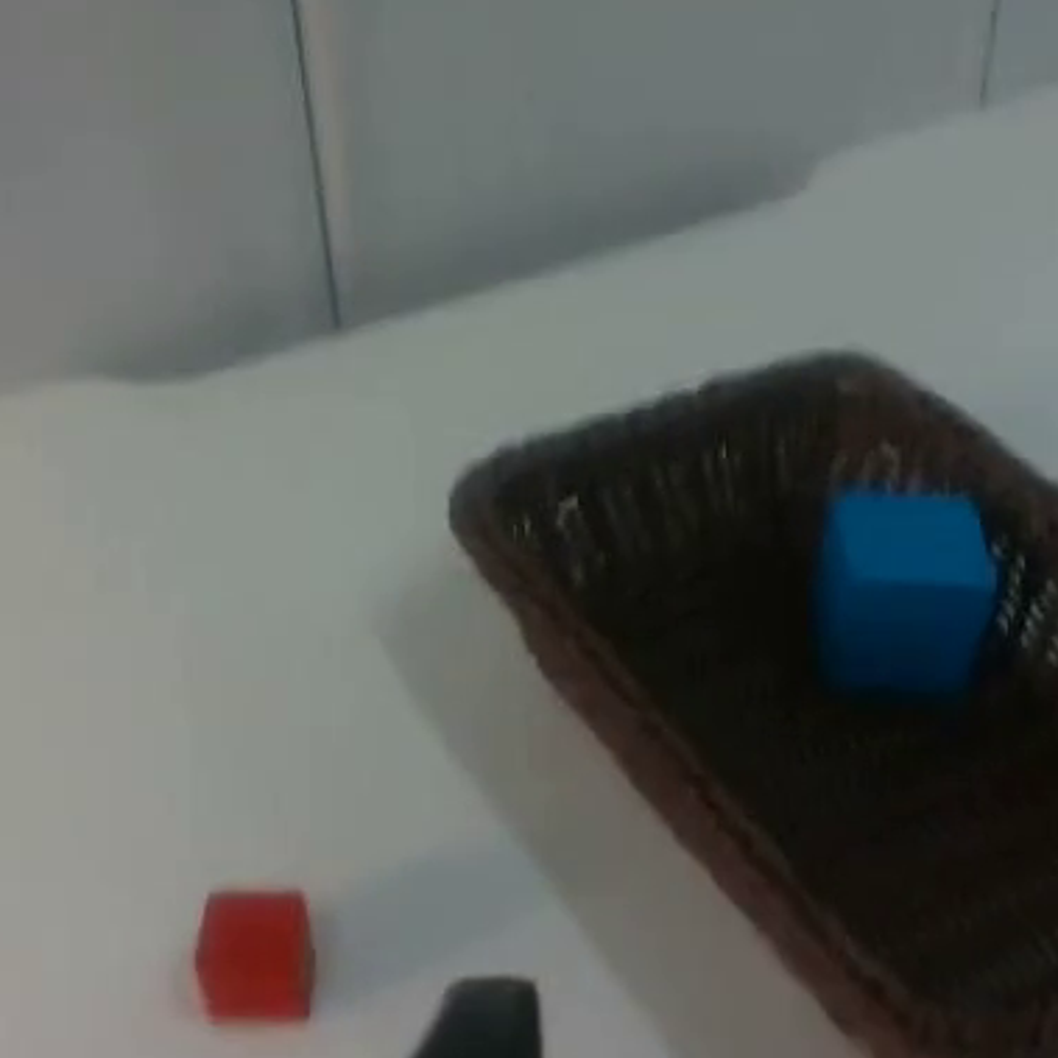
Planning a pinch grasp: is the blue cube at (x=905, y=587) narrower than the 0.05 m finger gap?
No.
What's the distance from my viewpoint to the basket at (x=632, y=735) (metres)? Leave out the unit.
0.502
